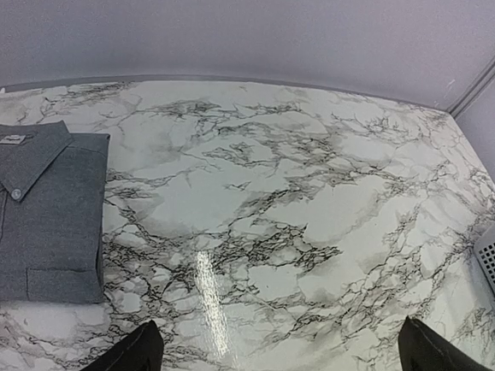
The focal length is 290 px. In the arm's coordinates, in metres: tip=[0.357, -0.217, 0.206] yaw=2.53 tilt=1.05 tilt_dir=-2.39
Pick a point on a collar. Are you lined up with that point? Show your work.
Collar: pixel (34, 150)
Going straight down, the gripper lands at: (215, 352)
Error right in the picture ≈ -0.247 m
Error up in the picture ≈ 0.178 m
Picture right, in the arm's axes = (cos(yaw), sin(yaw)) = (cos(2.53), sin(2.53)) = (-0.819, 0.574)
Picture up, in the arm's axes = (-sin(yaw), cos(yaw)) = (-0.574, -0.819)
Move = error right × picture right + error up × picture up = -0.247 × (-0.819, 0.574) + 0.178 × (-0.574, -0.819) = (0.100, -0.288) m
New position = tip + move = (0.357, -0.217) + (0.100, -0.288) = (0.457, -0.505) m
Length of the move = √(0.100² + (-0.288)²) = 0.305 m
Lined up (within 0.02 m)? 0.305 ≥ 0.02, so no
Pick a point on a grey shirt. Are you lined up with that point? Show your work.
Grey shirt: pixel (53, 169)
Going straight down, the gripper lands at: (215, 352)
Error right in the picture ≈ -0.211 m
Error up in the picture ≈ 0.160 m
Picture right, in the arm's axes = (cos(yaw), sin(yaw)) = (cos(2.53), sin(2.53)) = (-0.819, 0.574)
Picture up, in the arm's axes = (-sin(yaw), cos(yaw)) = (-0.574, -0.819)
Move = error right × picture right + error up × picture up = -0.211 × (-0.819, 0.574) + 0.160 × (-0.574, -0.819) = (0.081, -0.252) m
New position = tip + move = (0.357, -0.217) + (0.081, -0.252) = (0.438, -0.469) m
Length of the move = √(0.081² + (-0.252)²) = 0.265 m
Lined up (within 0.02 m)? 0.265 ≥ 0.02, so no
